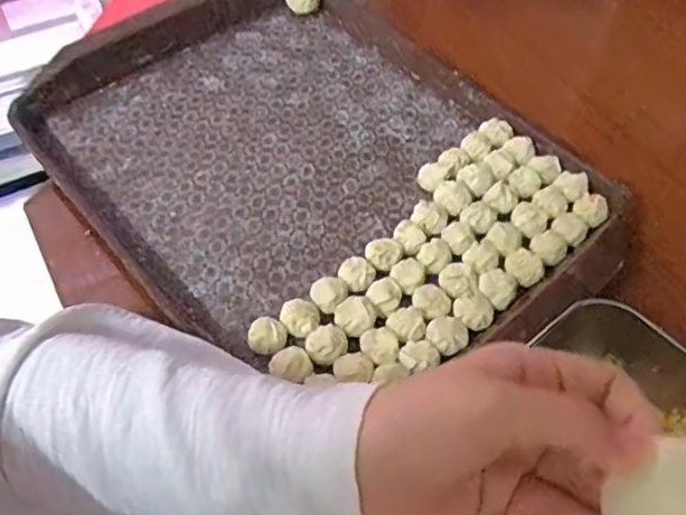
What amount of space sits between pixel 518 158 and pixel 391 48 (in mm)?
168

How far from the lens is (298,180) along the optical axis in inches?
18.08

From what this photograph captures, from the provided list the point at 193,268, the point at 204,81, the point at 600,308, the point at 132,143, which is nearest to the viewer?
the point at 600,308

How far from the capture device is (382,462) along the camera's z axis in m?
0.235

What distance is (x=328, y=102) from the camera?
1.661 ft

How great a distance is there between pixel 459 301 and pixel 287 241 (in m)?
0.124

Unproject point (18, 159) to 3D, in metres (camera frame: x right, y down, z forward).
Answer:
(-0.774, -0.234, 1.504)

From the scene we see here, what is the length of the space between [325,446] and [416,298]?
0.163 m

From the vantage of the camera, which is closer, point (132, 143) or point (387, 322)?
point (387, 322)

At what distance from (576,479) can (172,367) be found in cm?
18.4

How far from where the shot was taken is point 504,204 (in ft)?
1.431

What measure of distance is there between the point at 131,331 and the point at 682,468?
27.7cm

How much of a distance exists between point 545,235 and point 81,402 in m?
0.300

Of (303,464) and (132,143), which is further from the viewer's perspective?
(132,143)

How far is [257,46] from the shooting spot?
55.5 cm

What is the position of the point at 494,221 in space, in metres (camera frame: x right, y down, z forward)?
(0.104, -0.025, 0.428)

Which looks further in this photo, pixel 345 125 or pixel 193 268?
pixel 345 125

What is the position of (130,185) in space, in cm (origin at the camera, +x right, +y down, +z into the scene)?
(-15.6, -5.3, 46.1)

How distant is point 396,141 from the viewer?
0.483 metres

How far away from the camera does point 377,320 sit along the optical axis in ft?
1.256

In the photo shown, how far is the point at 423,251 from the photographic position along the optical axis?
0.412 meters

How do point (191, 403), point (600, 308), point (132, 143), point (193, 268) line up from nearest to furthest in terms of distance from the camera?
point (191, 403) < point (600, 308) < point (193, 268) < point (132, 143)

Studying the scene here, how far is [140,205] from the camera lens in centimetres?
44.6
